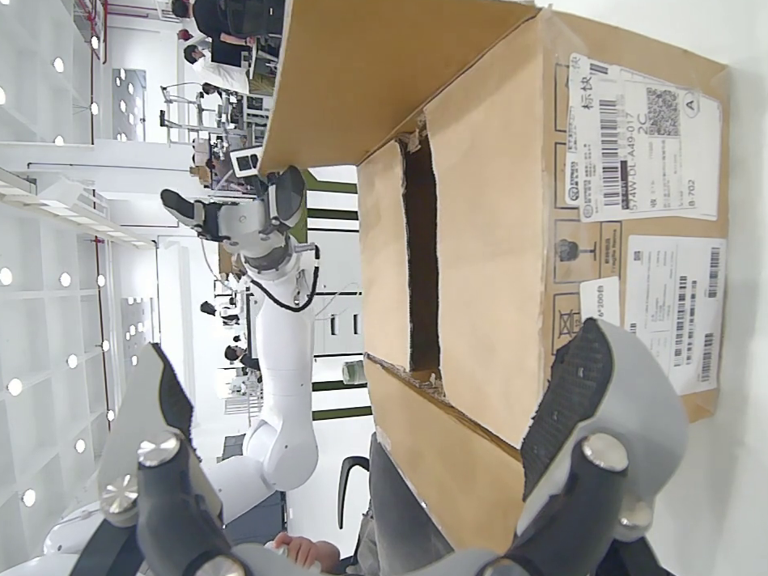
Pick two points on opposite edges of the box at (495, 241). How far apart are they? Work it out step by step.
Real span ≈ 36.6 cm
Opposite edges: (449, 537), (532, 6)
Span in pixels = √((532 − 449)² + (537 − 6)²) = 537 px
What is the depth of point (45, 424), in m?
5.543
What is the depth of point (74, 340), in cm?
633.9
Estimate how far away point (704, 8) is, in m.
0.233
